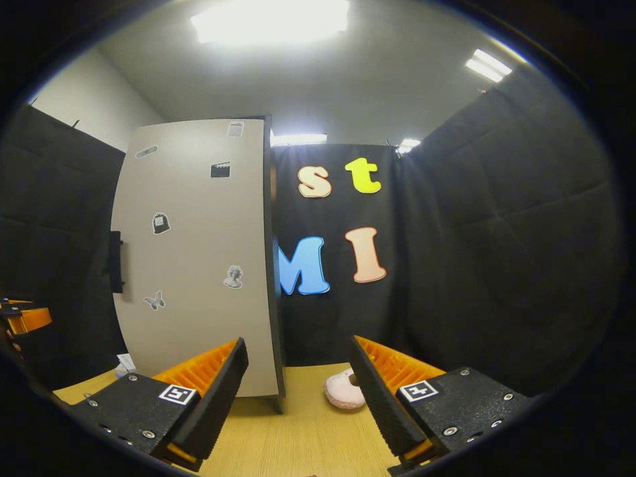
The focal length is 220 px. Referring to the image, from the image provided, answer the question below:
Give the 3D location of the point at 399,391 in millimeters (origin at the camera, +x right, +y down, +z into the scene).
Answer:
(39, 77, 68)

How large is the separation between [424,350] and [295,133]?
277.9cm

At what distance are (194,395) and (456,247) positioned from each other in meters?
0.904

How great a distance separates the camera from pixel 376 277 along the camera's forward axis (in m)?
0.930

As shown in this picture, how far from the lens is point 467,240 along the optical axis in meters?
0.683

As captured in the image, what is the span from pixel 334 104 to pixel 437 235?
2.030 meters

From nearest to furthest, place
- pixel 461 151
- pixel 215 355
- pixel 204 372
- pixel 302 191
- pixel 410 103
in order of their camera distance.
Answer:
1. pixel 204 372
2. pixel 215 355
3. pixel 461 151
4. pixel 302 191
5. pixel 410 103

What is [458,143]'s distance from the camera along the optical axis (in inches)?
28.75

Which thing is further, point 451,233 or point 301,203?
point 301,203

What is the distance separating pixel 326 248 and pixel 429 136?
2.827ft

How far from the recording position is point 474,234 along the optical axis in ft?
2.153

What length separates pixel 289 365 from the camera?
79.7 cm

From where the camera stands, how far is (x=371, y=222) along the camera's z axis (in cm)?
101.3

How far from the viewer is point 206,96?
5.231 ft

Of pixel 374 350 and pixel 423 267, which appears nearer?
pixel 374 350

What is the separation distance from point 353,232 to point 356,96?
1.890 metres

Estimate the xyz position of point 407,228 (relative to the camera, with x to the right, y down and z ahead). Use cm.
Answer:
(43.5, -5.9, 98.2)

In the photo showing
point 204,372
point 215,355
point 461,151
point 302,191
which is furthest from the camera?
point 302,191

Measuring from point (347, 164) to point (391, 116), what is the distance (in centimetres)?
171.6

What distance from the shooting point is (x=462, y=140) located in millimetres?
708

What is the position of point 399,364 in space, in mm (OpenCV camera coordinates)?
(48, 80, 96)

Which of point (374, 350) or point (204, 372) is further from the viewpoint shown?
point (374, 350)

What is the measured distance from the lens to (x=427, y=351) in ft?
2.293
